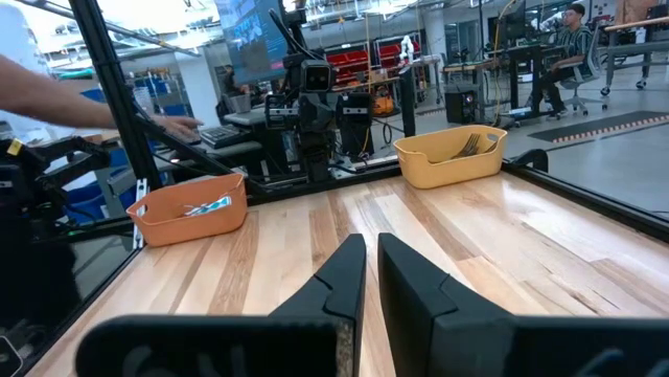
What is the direct line distance between pixel (558, 63) and pixel (102, 85) in millimeters? Answer in JSON.
Answer:
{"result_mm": 4539}
Where along the depth axis is pixel (331, 84), counting from the camera in millimeters? Answer in JSON.
Answer:
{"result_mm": 599}
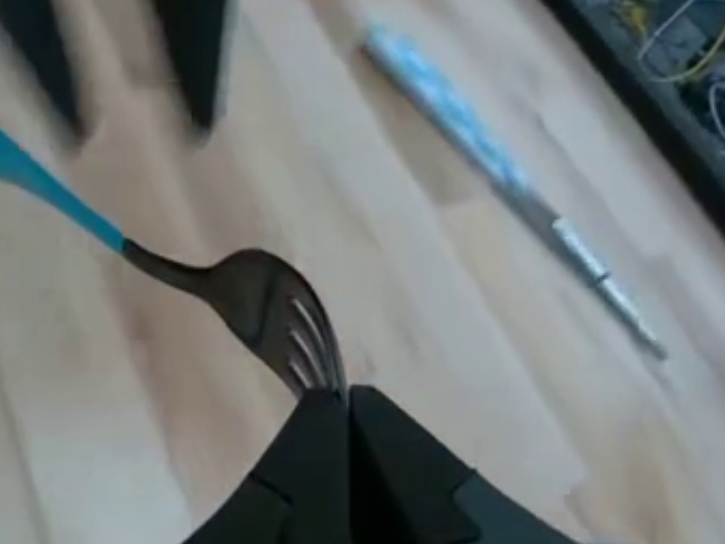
What is the direct line distance between pixel (526, 383) and pixel (719, 5) in millimeters? Answer in JSON.
Answer:
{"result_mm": 2833}
Where along the depth axis is pixel (526, 383), counting from the camera in millimeters? Answer in JSON.
Answer:
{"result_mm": 326}
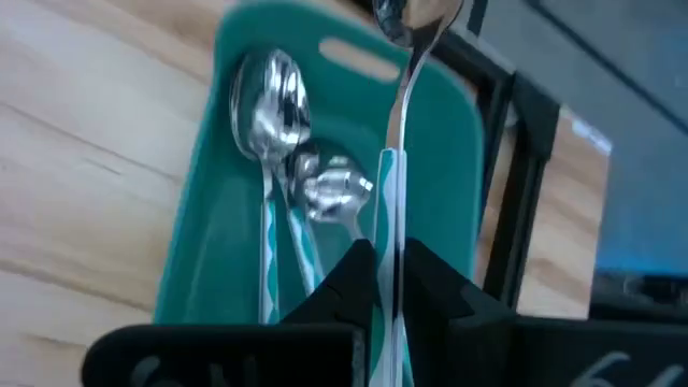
What is the direct line distance between pixel (219, 201) and pixel (122, 208) in millimeters? Answer in JSON.
Answer:
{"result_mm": 51}
Where along the depth axis is pixel (122, 208), counting from the camera in millimeters? Answer in JSON.
Answer:
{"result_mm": 189}
